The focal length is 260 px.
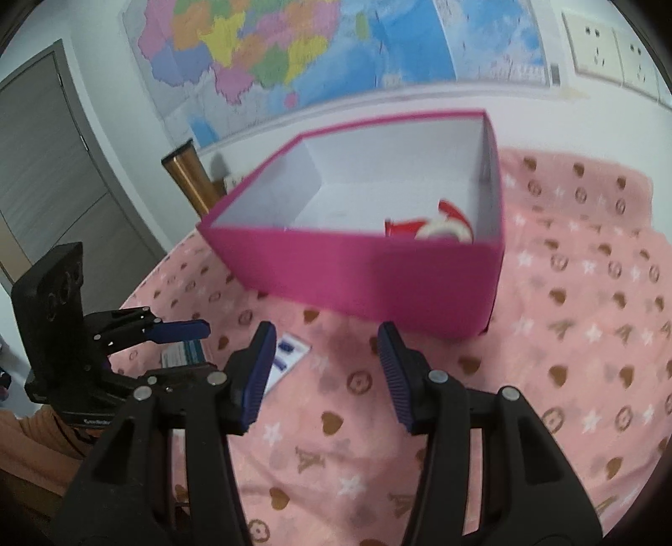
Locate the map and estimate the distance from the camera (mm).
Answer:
[319, 55], 299 mm

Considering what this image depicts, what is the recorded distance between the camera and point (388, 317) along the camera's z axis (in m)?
0.206

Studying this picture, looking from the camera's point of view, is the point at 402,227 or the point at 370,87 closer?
the point at 402,227

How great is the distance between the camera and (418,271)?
0.148m

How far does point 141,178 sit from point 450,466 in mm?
1399

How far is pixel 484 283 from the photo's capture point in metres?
0.127

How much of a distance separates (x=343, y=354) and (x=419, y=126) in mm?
290

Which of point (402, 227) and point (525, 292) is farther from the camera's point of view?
point (402, 227)

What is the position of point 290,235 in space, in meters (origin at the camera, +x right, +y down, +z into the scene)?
(-0.025, -0.020, 0.183)

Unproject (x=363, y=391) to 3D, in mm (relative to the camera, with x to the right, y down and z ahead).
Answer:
(29, 99, 180)

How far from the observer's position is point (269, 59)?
1.097 ft

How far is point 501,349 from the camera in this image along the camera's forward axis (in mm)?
157

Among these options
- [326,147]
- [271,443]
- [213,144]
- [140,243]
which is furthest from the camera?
[140,243]

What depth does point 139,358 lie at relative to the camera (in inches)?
11.48

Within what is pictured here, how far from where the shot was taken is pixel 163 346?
293 mm

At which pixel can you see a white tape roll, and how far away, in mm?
(445, 231), 207 mm

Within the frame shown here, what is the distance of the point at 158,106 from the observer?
1.806 ft

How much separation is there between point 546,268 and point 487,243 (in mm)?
153

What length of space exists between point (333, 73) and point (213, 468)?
43.6 cm
